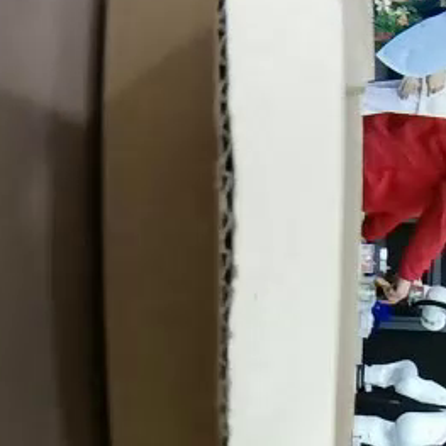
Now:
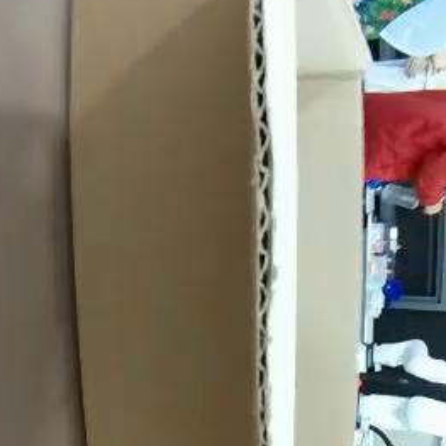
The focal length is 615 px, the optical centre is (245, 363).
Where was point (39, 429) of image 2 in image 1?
out of view
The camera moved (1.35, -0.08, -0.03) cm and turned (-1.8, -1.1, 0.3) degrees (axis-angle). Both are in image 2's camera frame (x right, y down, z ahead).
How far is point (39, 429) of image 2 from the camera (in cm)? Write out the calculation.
In image 1: out of view, so can't triangulate
Depth by eye ≈ 22.9 cm
